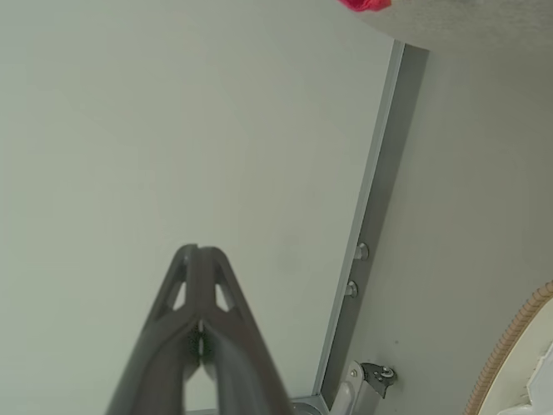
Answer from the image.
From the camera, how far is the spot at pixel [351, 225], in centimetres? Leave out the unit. 81.1
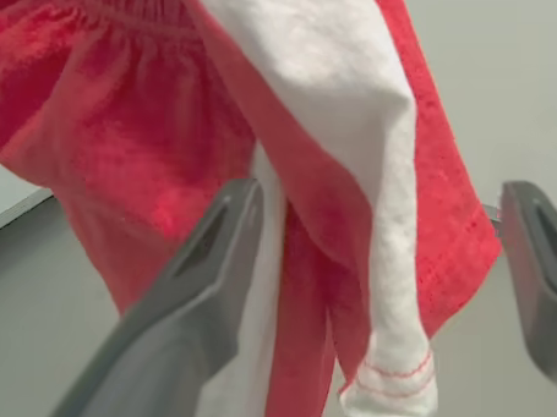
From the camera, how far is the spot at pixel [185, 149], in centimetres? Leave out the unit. 15.4
